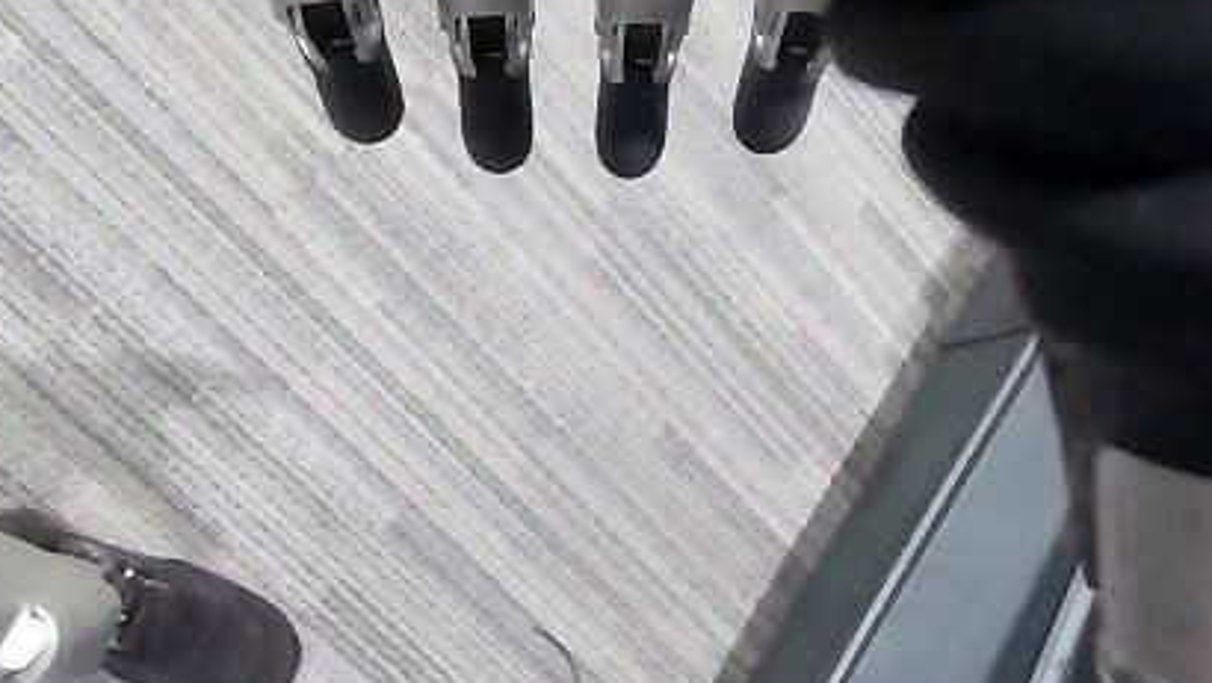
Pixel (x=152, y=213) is 0cm above the floor.
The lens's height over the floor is 57cm.
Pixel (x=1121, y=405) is 53cm above the floor.
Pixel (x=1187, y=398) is 53cm above the floor.
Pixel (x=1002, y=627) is 13cm above the floor.
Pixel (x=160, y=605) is 5cm above the floor.
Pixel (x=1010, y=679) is 13cm above the floor.
